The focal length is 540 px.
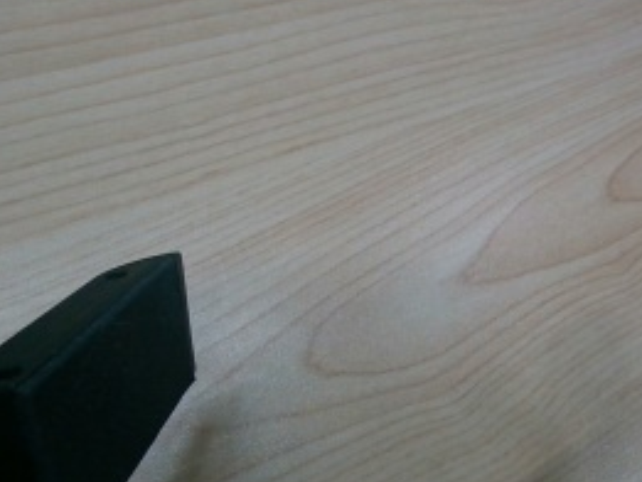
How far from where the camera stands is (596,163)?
0.510 feet

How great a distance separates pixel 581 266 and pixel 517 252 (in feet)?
0.058

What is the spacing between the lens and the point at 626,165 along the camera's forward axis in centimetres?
15.5

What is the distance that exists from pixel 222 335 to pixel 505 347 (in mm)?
64

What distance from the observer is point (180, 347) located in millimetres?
90

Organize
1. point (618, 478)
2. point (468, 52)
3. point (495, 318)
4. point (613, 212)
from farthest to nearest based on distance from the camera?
1. point (468, 52)
2. point (613, 212)
3. point (495, 318)
4. point (618, 478)

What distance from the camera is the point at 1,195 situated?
140mm

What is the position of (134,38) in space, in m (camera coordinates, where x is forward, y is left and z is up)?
(0.176, 0.057, 0.063)

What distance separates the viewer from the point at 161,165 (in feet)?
0.483

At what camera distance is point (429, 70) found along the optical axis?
0.176 metres

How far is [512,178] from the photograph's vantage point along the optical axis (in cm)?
15.0

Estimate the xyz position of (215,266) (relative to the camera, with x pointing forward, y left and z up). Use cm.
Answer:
(13.0, 2.4, -0.6)

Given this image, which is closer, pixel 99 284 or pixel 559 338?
pixel 99 284

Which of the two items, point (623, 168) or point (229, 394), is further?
point (623, 168)

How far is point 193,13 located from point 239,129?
0.055 meters

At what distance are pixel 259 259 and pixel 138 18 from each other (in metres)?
0.101

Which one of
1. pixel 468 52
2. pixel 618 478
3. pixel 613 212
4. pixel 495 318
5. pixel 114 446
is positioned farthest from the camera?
pixel 468 52

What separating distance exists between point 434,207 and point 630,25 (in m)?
0.133

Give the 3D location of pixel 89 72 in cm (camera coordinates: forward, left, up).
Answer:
(16.7, 6.6, 4.9)

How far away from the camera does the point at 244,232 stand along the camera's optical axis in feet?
0.447

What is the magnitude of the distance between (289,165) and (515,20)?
4.44 inches

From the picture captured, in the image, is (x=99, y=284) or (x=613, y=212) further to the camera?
(x=613, y=212)

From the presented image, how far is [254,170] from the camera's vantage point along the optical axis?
0.485 ft
